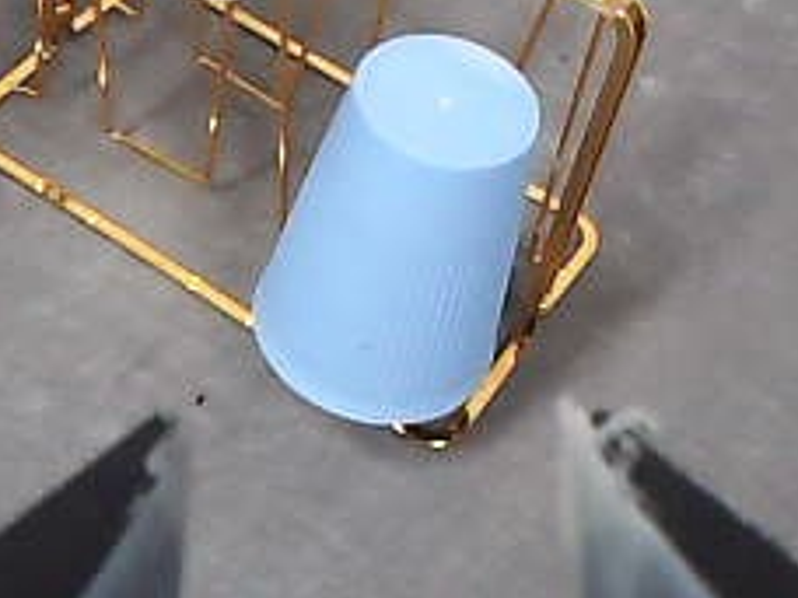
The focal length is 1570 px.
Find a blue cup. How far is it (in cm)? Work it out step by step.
Position in the image: (383, 292)
Edges: (333, 413), (496, 57)
Apparent size = √((496 − 333)² + (413 − 57)²) = 392 px
Actual size ≈ 12.5 cm
Depth = focal length × actual size ÷ apparent size = 1570 × 12.5 ÷ 392 = 50.1 cm
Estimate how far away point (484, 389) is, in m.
0.56
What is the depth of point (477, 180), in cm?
44.0
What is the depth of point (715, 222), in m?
0.64
